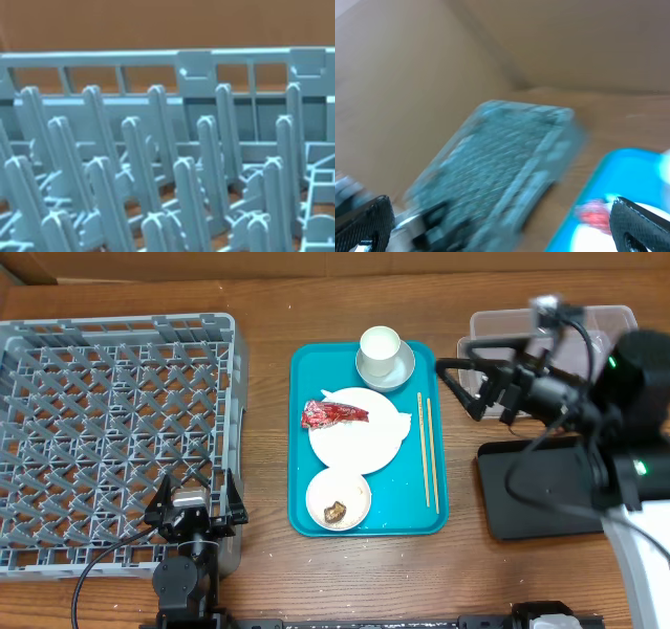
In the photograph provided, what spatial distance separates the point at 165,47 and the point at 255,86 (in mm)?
242

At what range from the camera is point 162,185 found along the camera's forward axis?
449 millimetres

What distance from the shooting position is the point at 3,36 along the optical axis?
76.0 cm

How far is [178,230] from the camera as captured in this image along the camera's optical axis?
0.364m

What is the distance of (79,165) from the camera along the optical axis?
44.2 centimetres

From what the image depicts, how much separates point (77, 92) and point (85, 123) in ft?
0.098

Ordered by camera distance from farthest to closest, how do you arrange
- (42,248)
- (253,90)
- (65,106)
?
(65,106)
(253,90)
(42,248)

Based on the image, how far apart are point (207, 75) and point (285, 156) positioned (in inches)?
4.94

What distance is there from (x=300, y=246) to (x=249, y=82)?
153 mm

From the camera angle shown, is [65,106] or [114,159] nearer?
[114,159]

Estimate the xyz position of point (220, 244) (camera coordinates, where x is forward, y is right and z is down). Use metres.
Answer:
(0.380, 0.039, 0.087)

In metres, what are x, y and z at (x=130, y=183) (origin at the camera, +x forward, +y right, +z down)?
(0.438, -0.027, 0.047)

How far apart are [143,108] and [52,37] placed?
0.294 m

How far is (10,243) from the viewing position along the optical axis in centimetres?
39.9

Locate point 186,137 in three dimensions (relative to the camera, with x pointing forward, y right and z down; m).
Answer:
(0.477, 0.019, 0.010)

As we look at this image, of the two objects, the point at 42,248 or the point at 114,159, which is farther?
the point at 114,159

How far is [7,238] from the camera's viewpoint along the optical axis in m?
0.414

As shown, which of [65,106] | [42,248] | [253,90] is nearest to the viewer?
[42,248]

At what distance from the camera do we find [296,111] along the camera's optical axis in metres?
0.427

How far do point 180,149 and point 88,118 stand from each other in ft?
0.305

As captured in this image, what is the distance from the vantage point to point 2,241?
0.405 metres

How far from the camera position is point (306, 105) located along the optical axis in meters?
0.436
